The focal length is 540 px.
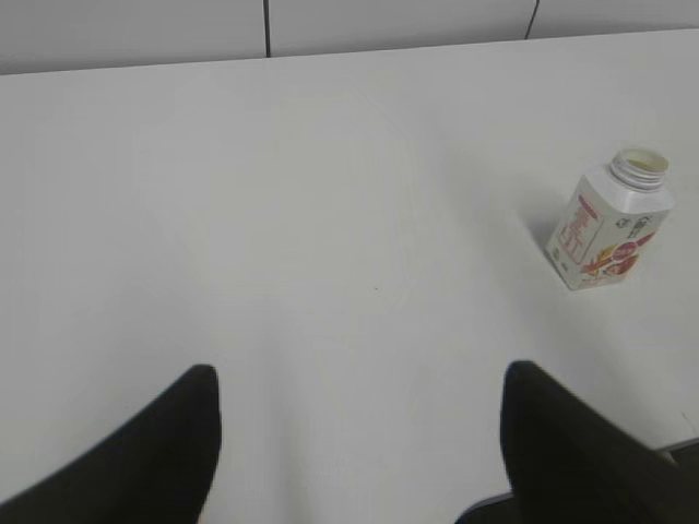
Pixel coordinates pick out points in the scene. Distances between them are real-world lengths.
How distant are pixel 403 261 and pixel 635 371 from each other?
0.191 meters

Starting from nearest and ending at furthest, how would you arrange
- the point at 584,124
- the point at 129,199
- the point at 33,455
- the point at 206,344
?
the point at 33,455 → the point at 206,344 → the point at 129,199 → the point at 584,124

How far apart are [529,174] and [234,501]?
404 mm

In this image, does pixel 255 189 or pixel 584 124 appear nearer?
pixel 255 189

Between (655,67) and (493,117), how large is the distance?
292 millimetres

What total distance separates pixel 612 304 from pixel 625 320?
0.054 feet

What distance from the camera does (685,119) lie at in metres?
0.636

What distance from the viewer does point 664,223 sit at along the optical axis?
0.507 metres

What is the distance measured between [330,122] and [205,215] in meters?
0.185

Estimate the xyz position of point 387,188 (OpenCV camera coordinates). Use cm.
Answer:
(3.7, -5.4, 52.2)

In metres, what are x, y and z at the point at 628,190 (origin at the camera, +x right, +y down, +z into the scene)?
(0.200, -0.038, 0.388)

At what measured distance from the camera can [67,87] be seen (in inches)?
23.85

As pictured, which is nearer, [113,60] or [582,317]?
[582,317]

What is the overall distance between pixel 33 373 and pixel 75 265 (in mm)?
97

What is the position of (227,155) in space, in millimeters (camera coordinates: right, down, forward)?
(-123, -89, 542)

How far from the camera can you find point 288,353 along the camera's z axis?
394 mm

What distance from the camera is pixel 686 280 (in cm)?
46.2

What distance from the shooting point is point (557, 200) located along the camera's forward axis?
52.3 cm

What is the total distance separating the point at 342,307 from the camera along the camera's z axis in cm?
42.4

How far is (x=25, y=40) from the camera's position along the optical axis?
0.614 metres

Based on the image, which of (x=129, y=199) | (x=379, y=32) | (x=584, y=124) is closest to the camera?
(x=129, y=199)

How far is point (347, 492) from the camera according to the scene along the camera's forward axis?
33.1cm

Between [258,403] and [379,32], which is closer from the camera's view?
[258,403]
